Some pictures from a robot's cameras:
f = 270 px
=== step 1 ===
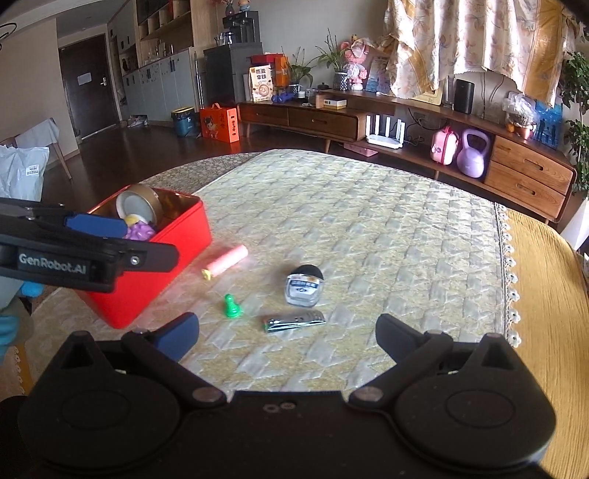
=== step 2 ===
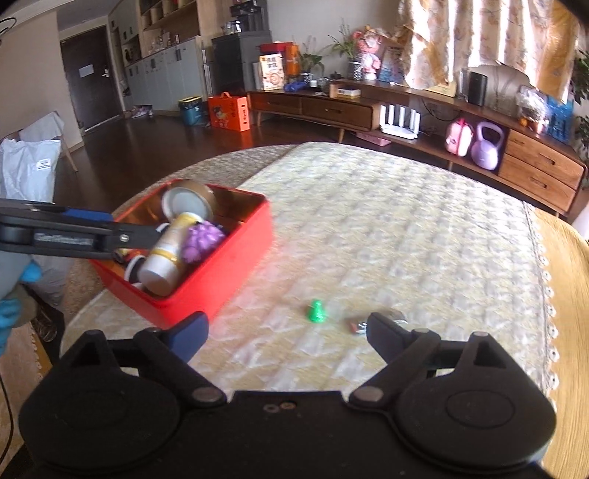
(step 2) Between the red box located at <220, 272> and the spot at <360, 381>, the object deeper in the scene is the red box located at <220, 272>.
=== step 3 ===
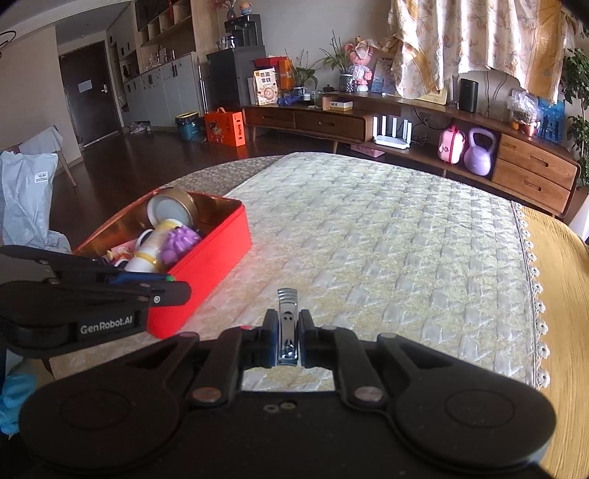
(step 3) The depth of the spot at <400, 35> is forty-six inches.
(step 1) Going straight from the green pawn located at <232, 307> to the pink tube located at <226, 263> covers three inches.
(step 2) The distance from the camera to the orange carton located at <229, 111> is eighty-five inches.
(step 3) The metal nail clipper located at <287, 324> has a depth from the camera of five inches.
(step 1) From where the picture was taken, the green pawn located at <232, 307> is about ten inches away.
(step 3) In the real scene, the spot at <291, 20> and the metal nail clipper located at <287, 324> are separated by ninety-nine inches, point to point.
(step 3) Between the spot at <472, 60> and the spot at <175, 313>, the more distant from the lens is the spot at <472, 60>.
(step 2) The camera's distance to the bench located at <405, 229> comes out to fourteen inches.
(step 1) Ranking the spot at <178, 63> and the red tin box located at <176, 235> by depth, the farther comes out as the spot at <178, 63>.
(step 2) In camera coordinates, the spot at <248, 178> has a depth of twenty inches.
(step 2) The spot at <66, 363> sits two inches from the camera.
